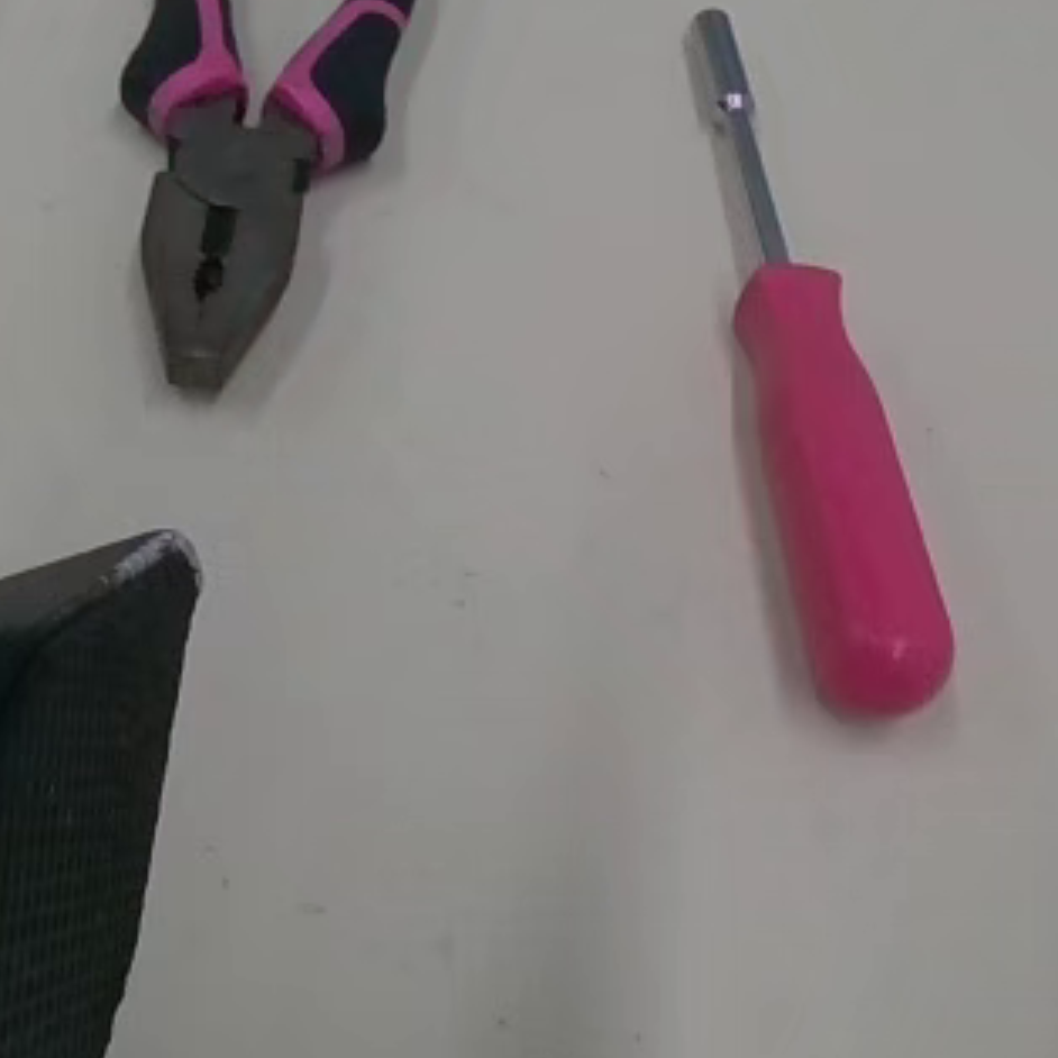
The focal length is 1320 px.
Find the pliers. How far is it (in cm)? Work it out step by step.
Position in the image: (220, 230)
Edge pixels: (124, 82), (380, 140)
Size in pixels = sqrt((380 - 124)**2 + (140 - 82)**2) = 262 px
Real size ~ 4.8 cm
Depth = focal length * real size / size in pixels = 1320 * 4.8 / 262 = 24.2 cm
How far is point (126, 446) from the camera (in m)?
0.21
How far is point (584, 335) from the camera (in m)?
0.25
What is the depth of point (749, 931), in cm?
18.7
